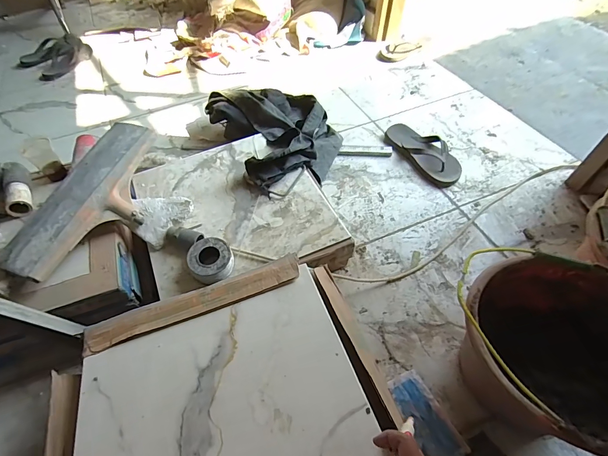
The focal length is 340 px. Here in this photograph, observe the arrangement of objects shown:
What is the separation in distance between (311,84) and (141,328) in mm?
1108

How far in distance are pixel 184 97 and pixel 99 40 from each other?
74.4cm

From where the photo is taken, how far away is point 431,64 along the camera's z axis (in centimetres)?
141.1

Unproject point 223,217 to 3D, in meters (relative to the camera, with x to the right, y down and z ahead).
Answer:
(-0.183, -0.023, 0.748)

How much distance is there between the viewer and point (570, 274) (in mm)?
601

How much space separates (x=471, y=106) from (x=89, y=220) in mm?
1213

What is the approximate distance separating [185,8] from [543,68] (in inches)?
67.29

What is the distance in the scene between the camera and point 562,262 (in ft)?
1.914

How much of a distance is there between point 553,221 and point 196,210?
87.4cm

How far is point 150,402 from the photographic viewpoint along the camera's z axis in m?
0.477

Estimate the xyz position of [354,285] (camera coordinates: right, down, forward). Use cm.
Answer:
(10.9, 12.9, 78.4)

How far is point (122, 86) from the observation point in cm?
132.6

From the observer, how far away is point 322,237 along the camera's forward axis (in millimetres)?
721

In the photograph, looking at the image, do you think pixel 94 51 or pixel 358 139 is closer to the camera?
pixel 358 139

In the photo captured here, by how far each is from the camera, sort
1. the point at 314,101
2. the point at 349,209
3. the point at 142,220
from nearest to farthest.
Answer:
1. the point at 142,220
2. the point at 349,209
3. the point at 314,101

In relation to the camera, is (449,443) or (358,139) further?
(358,139)

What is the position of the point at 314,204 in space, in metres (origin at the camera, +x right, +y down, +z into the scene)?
(0.021, -0.054, 0.778)

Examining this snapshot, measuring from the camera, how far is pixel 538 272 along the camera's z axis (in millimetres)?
622

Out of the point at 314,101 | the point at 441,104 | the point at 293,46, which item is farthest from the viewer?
the point at 293,46

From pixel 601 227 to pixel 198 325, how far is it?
0.716 m

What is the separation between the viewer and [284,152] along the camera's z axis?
30.76 inches

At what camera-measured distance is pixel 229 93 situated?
1.001m

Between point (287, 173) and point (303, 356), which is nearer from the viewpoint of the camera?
point (303, 356)
